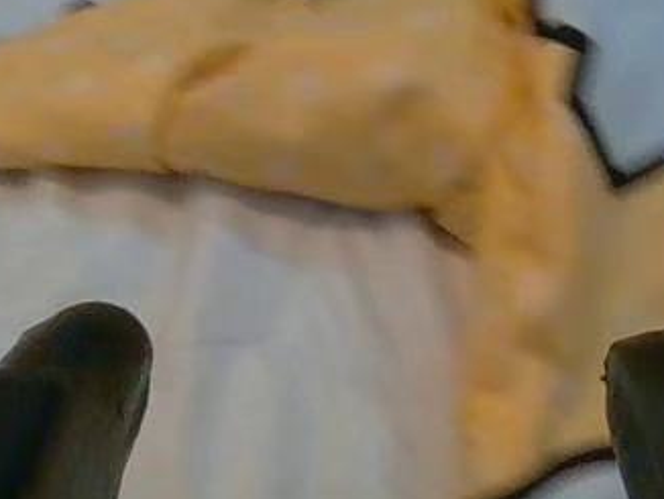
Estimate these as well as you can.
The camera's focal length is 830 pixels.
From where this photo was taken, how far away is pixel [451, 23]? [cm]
24.8 cm

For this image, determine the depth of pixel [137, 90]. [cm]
27.0 cm

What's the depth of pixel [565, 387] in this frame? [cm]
20.0 cm

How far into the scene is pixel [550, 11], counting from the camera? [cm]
23.4 cm

